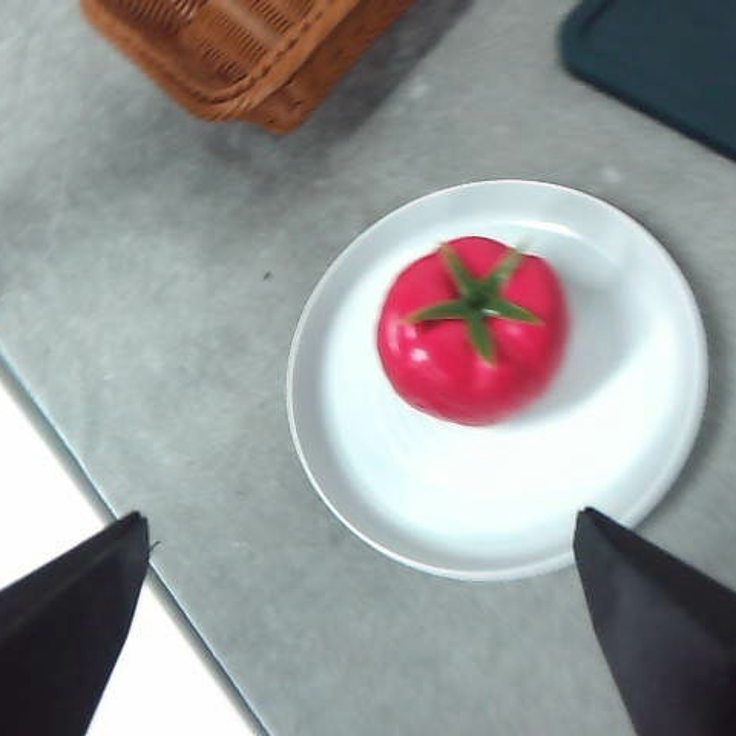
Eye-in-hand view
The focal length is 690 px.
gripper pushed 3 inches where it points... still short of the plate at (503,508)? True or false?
True.
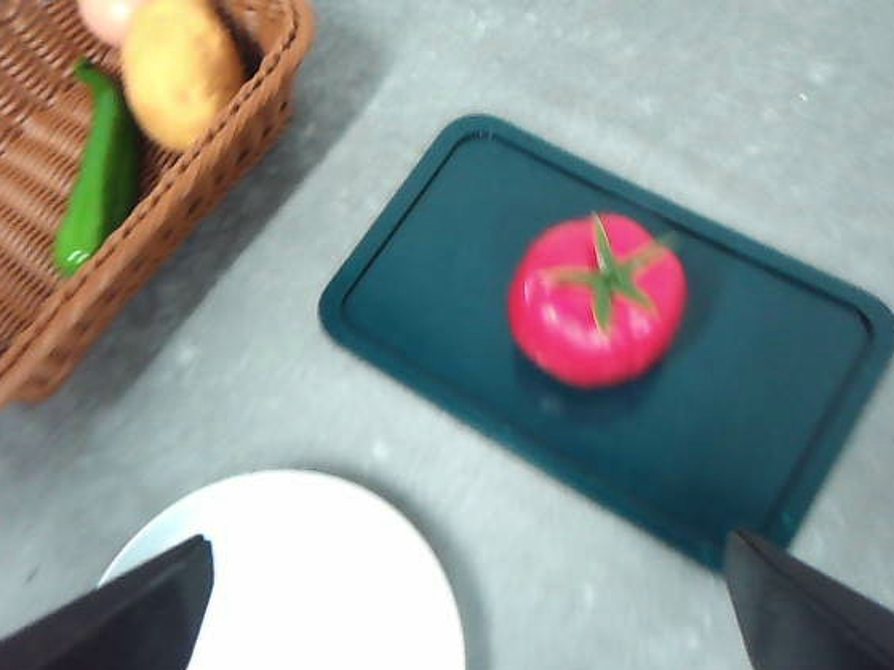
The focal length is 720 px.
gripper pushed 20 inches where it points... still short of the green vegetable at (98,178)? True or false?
False.
